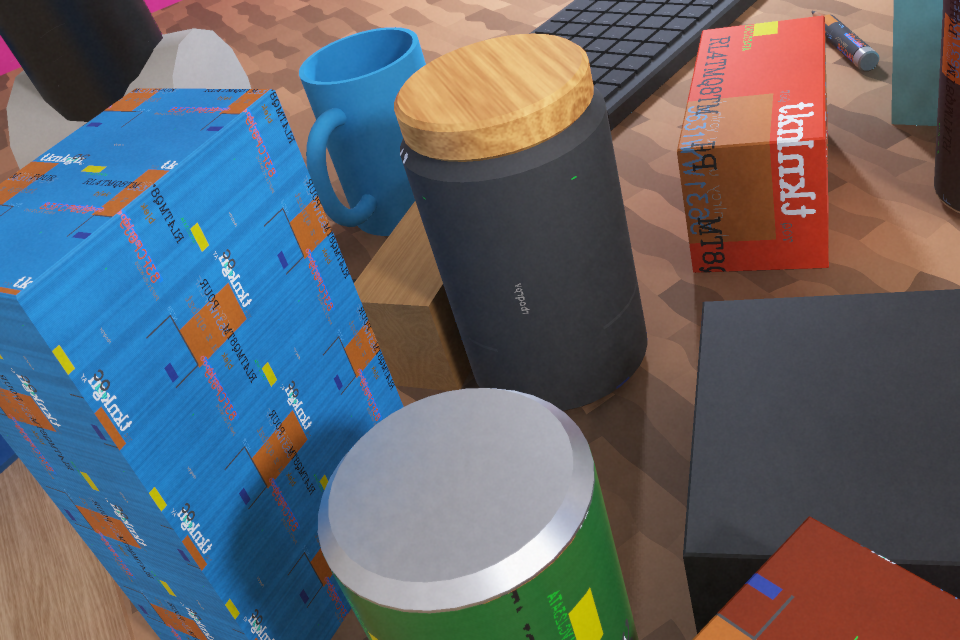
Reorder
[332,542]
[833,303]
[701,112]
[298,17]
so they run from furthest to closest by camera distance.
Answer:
[298,17] > [701,112] > [833,303] > [332,542]

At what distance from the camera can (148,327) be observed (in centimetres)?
25.4

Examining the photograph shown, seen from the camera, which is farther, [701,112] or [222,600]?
[701,112]

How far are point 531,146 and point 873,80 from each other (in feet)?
1.040

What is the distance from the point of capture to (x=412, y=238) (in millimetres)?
444

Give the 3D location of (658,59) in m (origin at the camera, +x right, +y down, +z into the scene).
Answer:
(0.114, -0.166, 0.609)

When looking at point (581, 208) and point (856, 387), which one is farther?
point (581, 208)

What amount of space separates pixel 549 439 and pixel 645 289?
0.244 m

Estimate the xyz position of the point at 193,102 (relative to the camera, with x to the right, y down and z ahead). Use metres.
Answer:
(-0.087, -0.066, 0.290)

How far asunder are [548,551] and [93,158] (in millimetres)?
174

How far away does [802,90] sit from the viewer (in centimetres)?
42.6

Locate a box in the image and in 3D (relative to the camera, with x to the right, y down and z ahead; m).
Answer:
[757,148], at (0.117, -0.072, 0.403)

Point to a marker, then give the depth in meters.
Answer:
(849, 43), 0.569 meters

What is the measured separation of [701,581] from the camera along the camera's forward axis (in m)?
0.278

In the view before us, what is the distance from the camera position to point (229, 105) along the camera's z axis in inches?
11.04

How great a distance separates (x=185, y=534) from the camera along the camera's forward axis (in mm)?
275

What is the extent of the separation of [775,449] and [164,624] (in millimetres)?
217

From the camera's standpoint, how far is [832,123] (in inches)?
20.74

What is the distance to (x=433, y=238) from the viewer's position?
0.366 metres
